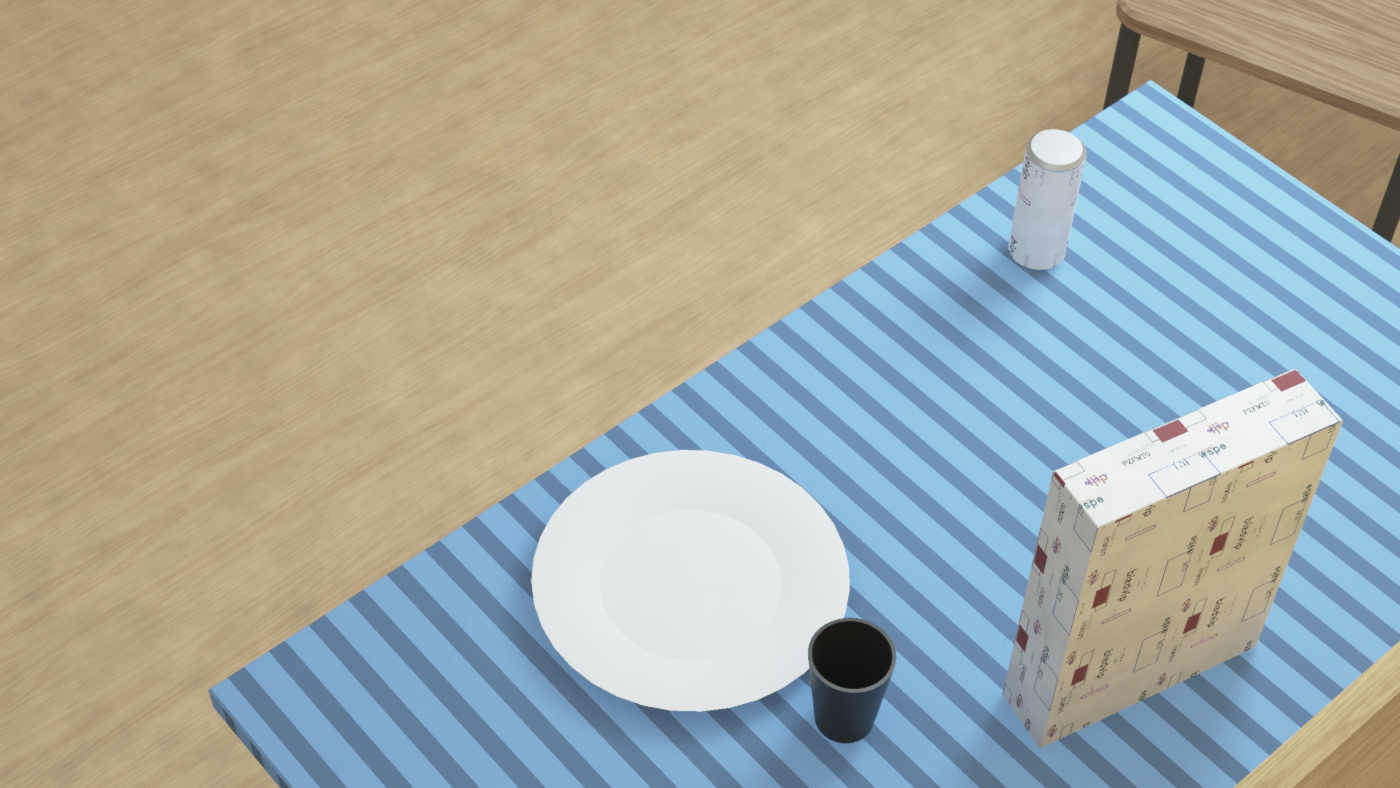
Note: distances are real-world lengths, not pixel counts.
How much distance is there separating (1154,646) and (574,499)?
486mm

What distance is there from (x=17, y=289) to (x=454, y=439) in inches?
26.90

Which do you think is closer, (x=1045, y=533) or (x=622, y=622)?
(x=1045, y=533)

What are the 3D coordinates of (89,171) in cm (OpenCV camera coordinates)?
(-89.9, -32.8, 312.1)

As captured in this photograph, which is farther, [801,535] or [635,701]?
[801,535]

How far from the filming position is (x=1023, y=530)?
5.782 ft

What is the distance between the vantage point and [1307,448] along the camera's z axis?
1476 mm

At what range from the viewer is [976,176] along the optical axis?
3.138 m

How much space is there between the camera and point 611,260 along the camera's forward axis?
3018mm

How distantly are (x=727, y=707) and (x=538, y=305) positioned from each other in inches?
55.16

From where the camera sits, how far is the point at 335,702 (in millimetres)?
1647

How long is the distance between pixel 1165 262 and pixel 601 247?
1218 millimetres

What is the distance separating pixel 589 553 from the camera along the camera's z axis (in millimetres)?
1732

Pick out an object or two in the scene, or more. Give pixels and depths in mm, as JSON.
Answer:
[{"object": "plate", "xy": [689, 580], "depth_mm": 1721}, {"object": "cup", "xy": [849, 666], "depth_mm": 1632}]

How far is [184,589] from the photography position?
2646 mm

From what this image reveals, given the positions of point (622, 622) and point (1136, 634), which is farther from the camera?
point (622, 622)

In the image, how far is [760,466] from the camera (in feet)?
5.848

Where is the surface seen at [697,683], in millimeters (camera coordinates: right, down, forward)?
(-2, 225, 1649)
